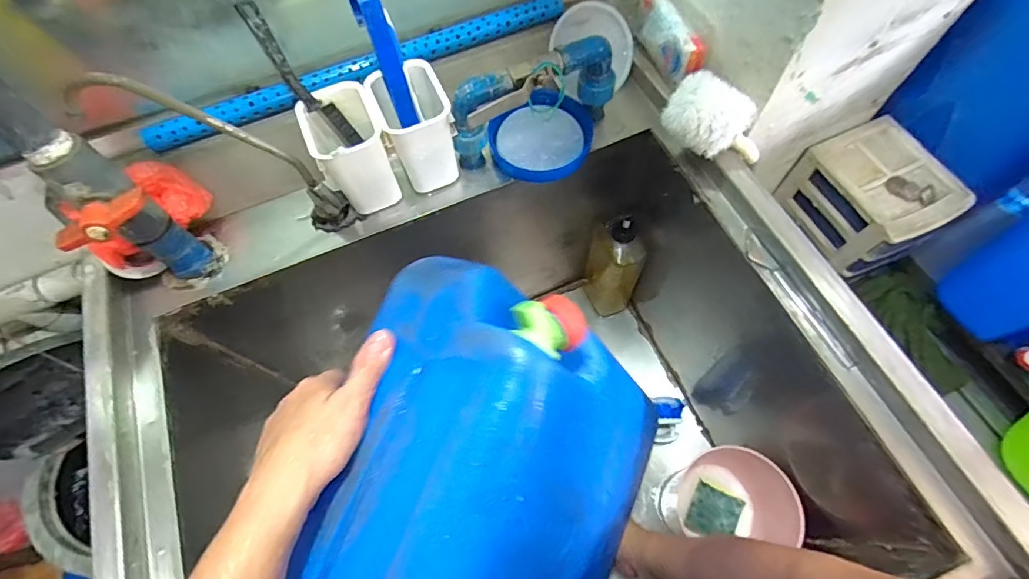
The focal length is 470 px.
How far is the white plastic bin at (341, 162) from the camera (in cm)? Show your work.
Endpoints: (327, 86), (373, 213)
Real span ~ 14.5 cm
Span in the image = sqrt((373 - 327)**2 + (213 - 86)**2) = 135 px
Depth = focal length * real span / span in the image = 470 * 14.5 / 135 = 50.5 cm
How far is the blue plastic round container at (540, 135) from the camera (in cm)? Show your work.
Endpoints: (487, 135), (594, 135)
Real span ~ 12.6 cm
Span in the image = 594 - 487 = 107 px
Depth = focal length * real span / span in the image = 470 * 12.6 / 107 = 55.3 cm
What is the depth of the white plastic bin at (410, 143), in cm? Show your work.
Endpoints: (403, 63), (455, 182)
Real span ~ 14.3 cm
Span in the image = sqrt((455 - 403)**2 + (182 - 63)**2) = 130 px
Depth = focal length * real span / span in the image = 470 * 14.3 / 130 = 51.7 cm
